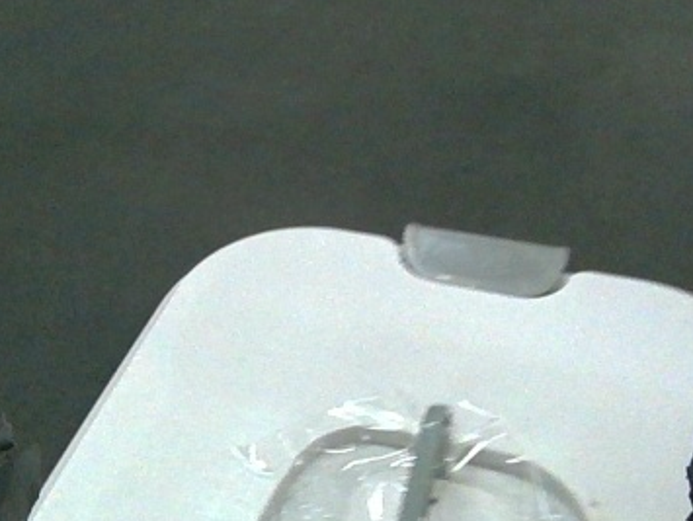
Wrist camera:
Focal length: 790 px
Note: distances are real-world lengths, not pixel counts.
**Measure how far point x=18, y=348 and point x=676, y=114 are from each other.**
367 millimeters

**Tell me how far it is between the white lid located at x=293, y=346 and point x=637, y=313.**
128 millimeters

**Measure the straight-line distance from point x=127, y=256 to point x=321, y=512.**
162 millimeters

**What's the distance to the white lid located at x=293, y=346 from the camera position?**
283 millimeters

**What distance separates point x=321, y=512 from the camera?**
232 millimeters

**Need to know the nearer one: point x=188, y=120 or point x=637, y=313.**
point x=637, y=313

**Measure how much further back point x=676, y=114 is relative to point x=18, y=348.**
156 millimeters

**Point x=127, y=256 is how far from the camera?**
344 millimeters

